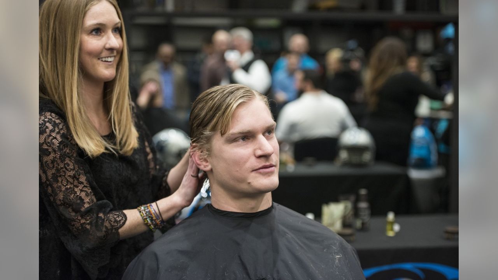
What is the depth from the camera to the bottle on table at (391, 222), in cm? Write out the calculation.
Opposite edges: (390, 211), (390, 236)
True size across the view ~ 11.6 cm
Size in pixels = 236 - 211 = 25 px
Focal length ~ 560 px
Distance = focal length * true size / size in pixels = 560 * 11.6 / 25 = 259.8 cm
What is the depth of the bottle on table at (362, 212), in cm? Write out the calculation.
Opposite edges: (363, 188), (363, 231)
True size across the view ~ 20.0 cm
Size in pixels = 231 - 188 = 43 px
Distance = focal length * true size / size in pixels = 560 * 20.0 / 43 = 260.5 cm
